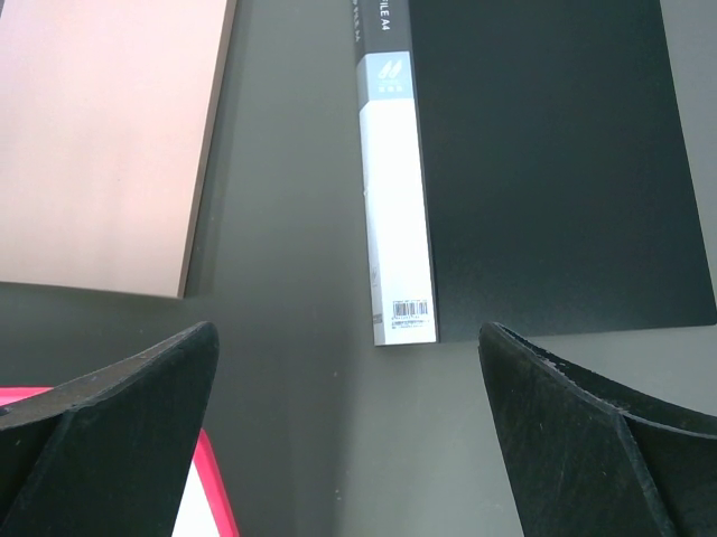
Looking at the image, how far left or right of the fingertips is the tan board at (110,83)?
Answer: 210 millimetres left.
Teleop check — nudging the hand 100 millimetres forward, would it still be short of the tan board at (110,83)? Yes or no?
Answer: Yes.
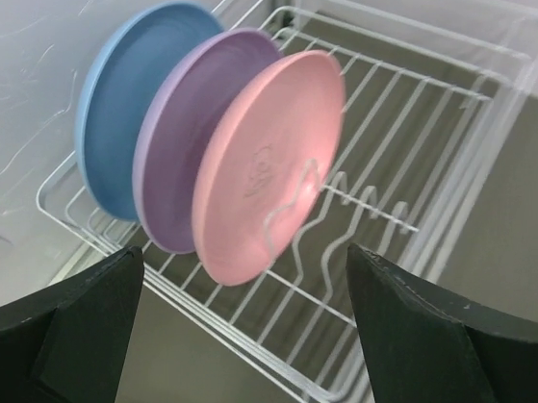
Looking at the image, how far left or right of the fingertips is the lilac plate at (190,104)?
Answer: 42 millimetres left.
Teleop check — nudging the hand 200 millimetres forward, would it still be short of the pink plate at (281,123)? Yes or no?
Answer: No.
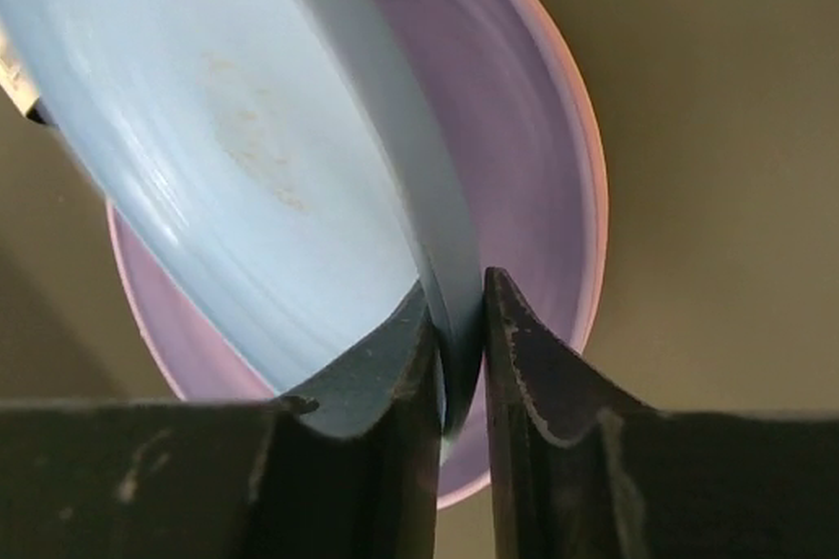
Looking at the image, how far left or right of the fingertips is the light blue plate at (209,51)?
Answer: 63 millimetres left.
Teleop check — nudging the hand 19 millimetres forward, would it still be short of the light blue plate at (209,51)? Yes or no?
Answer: Yes.
